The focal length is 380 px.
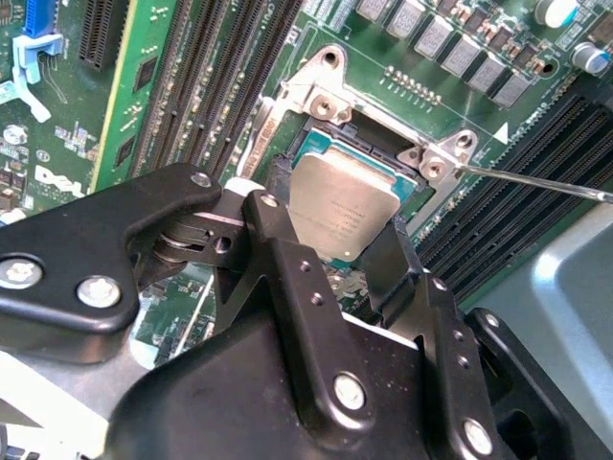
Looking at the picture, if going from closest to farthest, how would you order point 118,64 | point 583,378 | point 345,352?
point 345,352 < point 118,64 < point 583,378

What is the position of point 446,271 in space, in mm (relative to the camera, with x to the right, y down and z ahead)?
(64, 20, 171)

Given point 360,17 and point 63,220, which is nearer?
point 63,220

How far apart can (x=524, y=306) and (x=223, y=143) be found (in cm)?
14.2

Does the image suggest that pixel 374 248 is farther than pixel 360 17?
Yes

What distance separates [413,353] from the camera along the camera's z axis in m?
0.089

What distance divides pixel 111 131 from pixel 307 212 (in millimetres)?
73

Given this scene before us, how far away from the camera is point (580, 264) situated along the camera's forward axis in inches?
5.97

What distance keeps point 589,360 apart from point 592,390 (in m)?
0.010

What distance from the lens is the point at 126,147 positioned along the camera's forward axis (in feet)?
0.426

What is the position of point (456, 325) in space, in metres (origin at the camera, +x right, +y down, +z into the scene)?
(0.039, 0.025, 0.098)

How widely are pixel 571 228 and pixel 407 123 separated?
3.43 inches

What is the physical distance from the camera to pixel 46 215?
69mm

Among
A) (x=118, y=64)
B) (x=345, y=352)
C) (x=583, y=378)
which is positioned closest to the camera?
(x=345, y=352)

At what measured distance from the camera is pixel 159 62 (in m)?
0.120

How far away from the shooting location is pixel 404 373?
0.267ft

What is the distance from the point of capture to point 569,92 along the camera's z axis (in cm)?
12.2

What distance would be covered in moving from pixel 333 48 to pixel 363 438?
10.7 cm

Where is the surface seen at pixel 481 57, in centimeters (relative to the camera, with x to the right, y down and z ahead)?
(5.3, -5.1, 11.3)

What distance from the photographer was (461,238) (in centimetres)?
15.9

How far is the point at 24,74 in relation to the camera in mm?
117

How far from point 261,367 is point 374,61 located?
0.101m

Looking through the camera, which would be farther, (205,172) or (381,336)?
(205,172)
